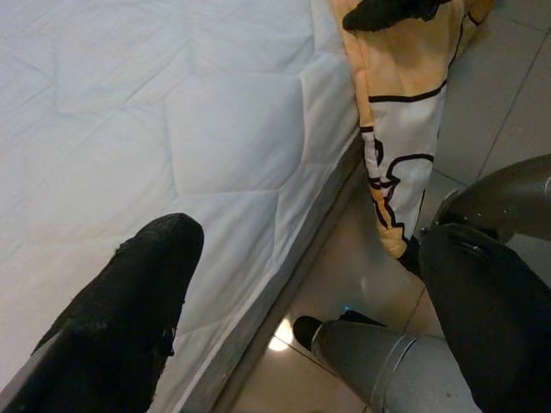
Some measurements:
The image puts pixel x=299, y=348 at a depth of 79.9 cm.
In this image, the depth of pixel x=47, y=251 is roughly 26.5 cm.
Along the camera's viewing axis, pixel x=205, y=284 is 28.5 cm out.
A straight line from pixel x=47, y=251 to pixel x=412, y=341 would be 30.5 cm long.
Of pixel x=315, y=278 and pixel x=133, y=13, the one with the larger depth is pixel x=315, y=278.
As far as I can tell, pixel x=191, y=321 is 28.2 cm from the camera.
The image puts pixel x=412, y=341 at a depth of 30.6 cm.
